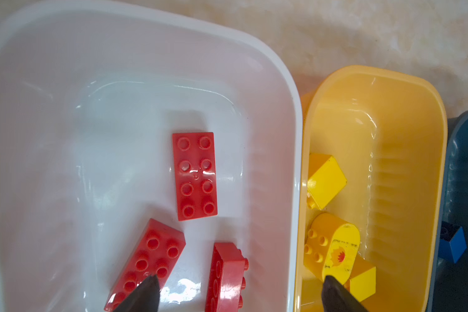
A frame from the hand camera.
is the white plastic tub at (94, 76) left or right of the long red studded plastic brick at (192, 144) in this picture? Left
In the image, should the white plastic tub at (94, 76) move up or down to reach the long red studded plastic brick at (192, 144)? Down
